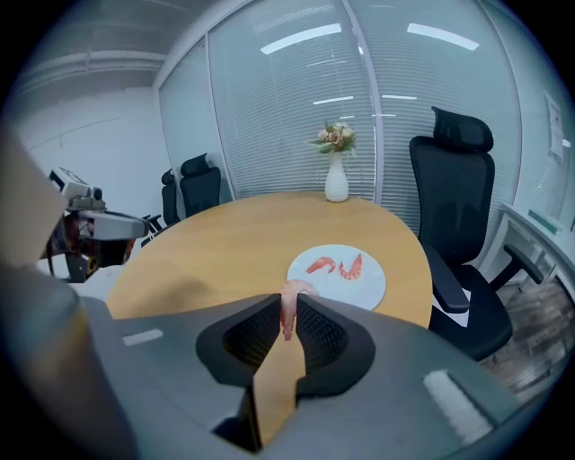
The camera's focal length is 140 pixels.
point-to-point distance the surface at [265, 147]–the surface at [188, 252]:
754 millimetres
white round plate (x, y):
[370, 289]
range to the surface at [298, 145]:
700 millimetres
